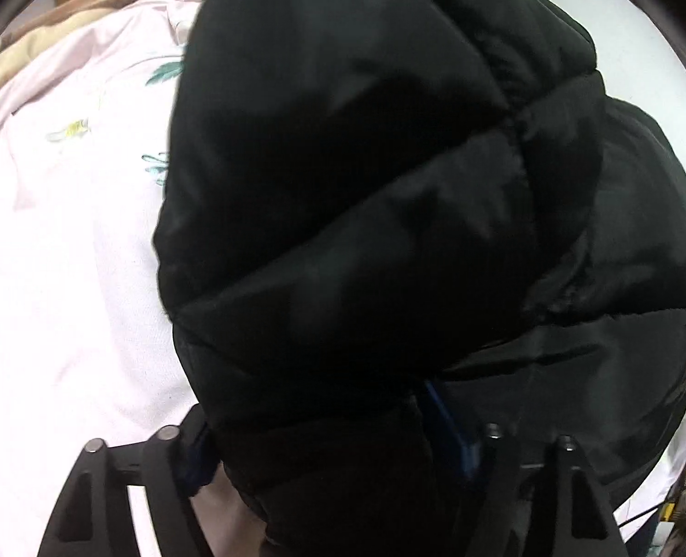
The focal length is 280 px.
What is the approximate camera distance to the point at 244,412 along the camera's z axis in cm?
7.7

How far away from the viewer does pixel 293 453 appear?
7.8 cm

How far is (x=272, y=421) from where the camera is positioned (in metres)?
0.078

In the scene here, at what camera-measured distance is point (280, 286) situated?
68 millimetres

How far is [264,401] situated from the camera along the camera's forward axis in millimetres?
77

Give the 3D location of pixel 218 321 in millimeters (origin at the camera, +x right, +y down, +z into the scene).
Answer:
(-33, 11, 71)

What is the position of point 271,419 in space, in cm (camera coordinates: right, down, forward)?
(-2.2, 4.3, 7.8)

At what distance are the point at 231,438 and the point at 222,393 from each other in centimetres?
1.7

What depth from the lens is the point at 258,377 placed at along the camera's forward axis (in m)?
0.078

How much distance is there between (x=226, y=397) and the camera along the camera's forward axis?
0.077 m

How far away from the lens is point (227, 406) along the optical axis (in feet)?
0.252
